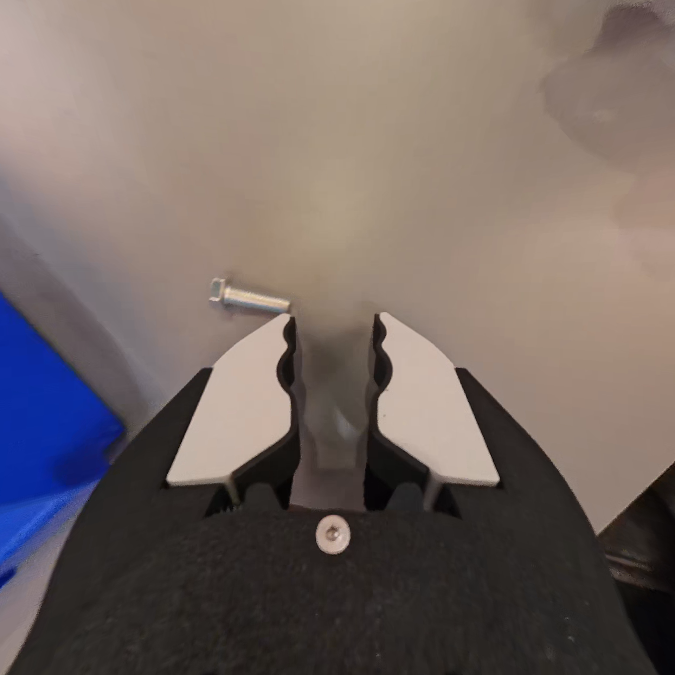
- Which of the spot at pixel 251,530 and the spot at pixel 399,362 is at the front, depth-wise?
A) the spot at pixel 251,530
B) the spot at pixel 399,362
- A
- How far does the spot at pixel 563,67 lie from the point of view of this shot?
A) 7.1 centimeters
B) 15.7 centimeters
C) 4.7 centimeters
D) 10.5 centimeters
- B
- Report the depth value at the spot at pixel 349,400.
A) 26.7 centimeters
B) 15.0 centimeters
C) 8.4 centimeters
- B
- Give me the direct distance from the spot at pixel 563,67 to the spot at pixel 103,130.
A) 107.5 centimeters
B) 52.4 centimeters
C) 25.5 centimeters
- C
